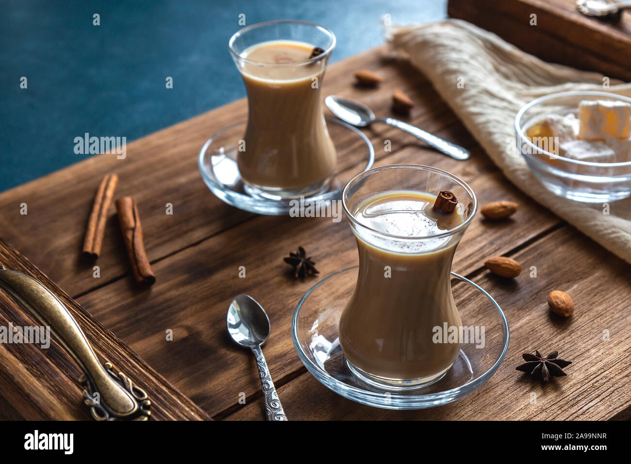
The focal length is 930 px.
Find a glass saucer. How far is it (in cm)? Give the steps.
Position in the image: (424, 396)
Endpoints: (291, 336), (505, 355)
Size in the image = sqrt((505 - 291)**2 + (355 - 336)**2) = 215 px
Actual size ~ 10.6 cm
Depth = focal length * actual size / size in the image = 930 * 10.6 / 215 = 45.9 cm
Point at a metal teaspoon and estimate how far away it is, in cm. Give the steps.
Position in the image: (368, 118)
Endpoints: (324, 100), (468, 155)
Size in the image = sqrt((468 - 324)**2 + (155 - 100)**2) = 154 px
Actual size ~ 10.8 cm
Depth = focal length * actual size / size in the image = 930 * 10.8 / 154 = 65.2 cm
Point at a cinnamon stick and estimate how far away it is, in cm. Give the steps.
Position in the image: (134, 241)
Endpoints: (123, 197), (146, 286)
Size in the image = sqrt((146 - 123)**2 + (286 - 197)**2) = 92 px
Actual size ~ 5.4 cm
Depth = focal length * actual size / size in the image = 930 * 5.4 / 92 = 54.6 cm
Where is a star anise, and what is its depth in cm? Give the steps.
Position in the image: (543, 365)
Endpoints: (518, 365), (570, 363)
Size in the image = sqrt((570 - 518)**2 + (365 - 363)**2) = 52 px
Actual size ~ 2.6 cm
Depth = focal length * actual size / size in the image = 930 * 2.6 / 52 = 46.5 cm
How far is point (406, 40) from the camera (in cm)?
71.4
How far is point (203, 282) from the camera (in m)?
0.52
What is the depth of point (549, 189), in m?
0.57
